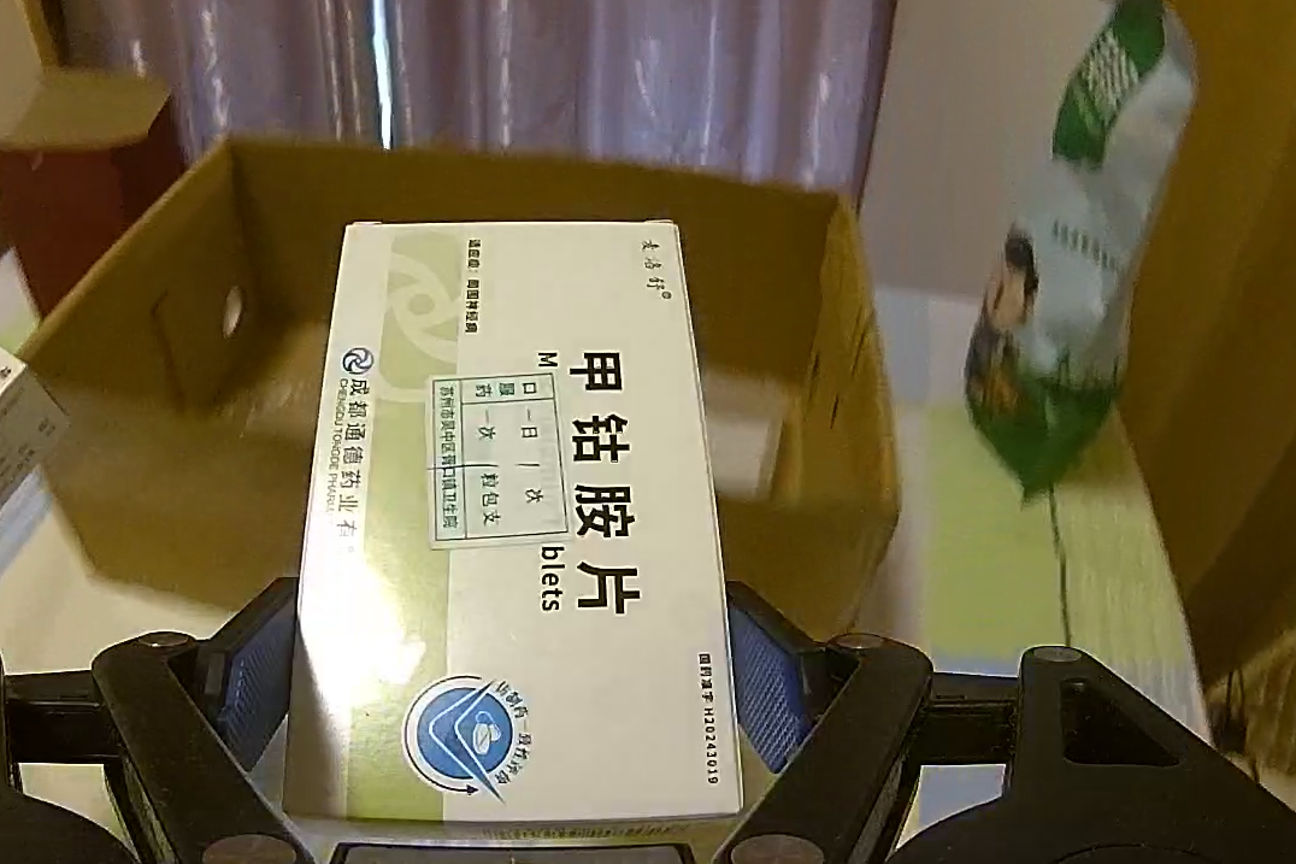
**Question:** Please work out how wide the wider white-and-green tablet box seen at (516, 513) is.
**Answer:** That'd be about 6.3 cm.

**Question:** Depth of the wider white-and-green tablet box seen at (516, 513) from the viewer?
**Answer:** It's 13.6 cm away.

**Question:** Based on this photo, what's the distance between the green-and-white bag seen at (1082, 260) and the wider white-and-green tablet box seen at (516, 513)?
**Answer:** Looks like 35.5 cm.

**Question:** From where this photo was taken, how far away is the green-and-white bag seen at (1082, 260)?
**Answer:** Looks like 35.9 cm.

